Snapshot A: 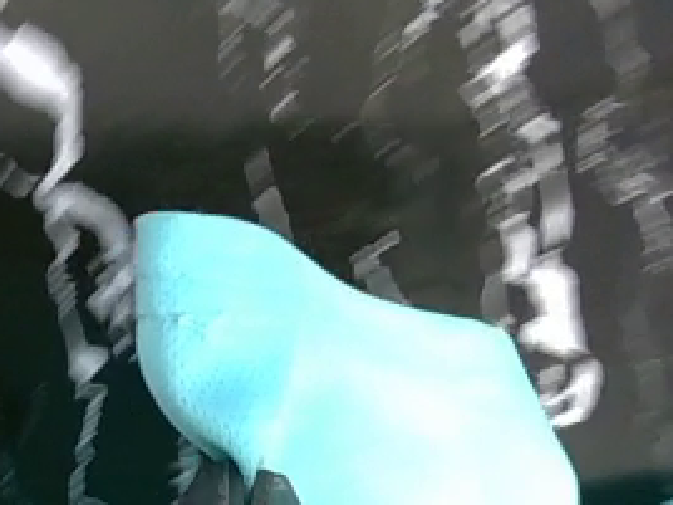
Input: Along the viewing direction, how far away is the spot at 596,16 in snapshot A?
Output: about 0.309 m
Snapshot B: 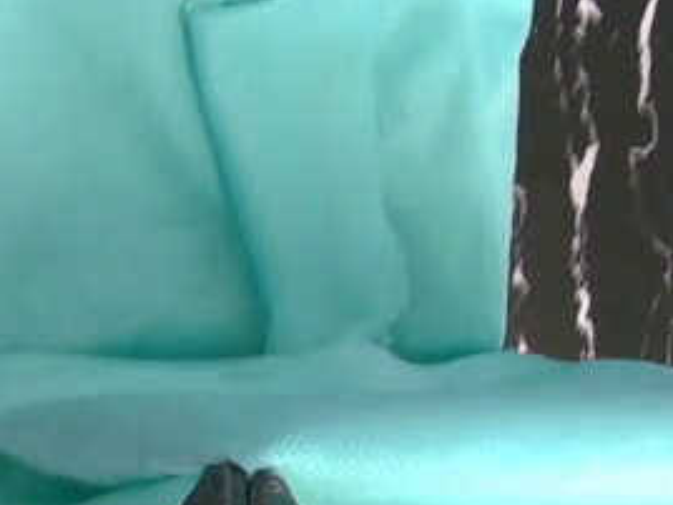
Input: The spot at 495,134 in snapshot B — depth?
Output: about 0.388 m
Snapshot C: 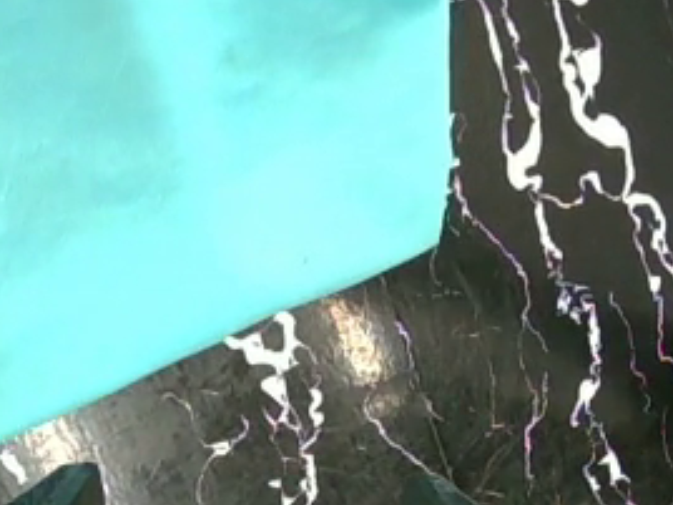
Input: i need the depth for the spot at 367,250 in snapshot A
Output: about 0.268 m
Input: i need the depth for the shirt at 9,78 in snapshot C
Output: about 0.248 m
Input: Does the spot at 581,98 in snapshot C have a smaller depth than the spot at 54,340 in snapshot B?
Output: no
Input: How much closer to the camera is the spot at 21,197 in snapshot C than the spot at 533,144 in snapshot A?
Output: 0.044 m
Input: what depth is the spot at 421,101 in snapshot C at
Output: about 0.315 m
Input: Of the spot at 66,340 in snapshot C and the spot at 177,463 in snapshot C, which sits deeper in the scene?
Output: the spot at 177,463 in snapshot C
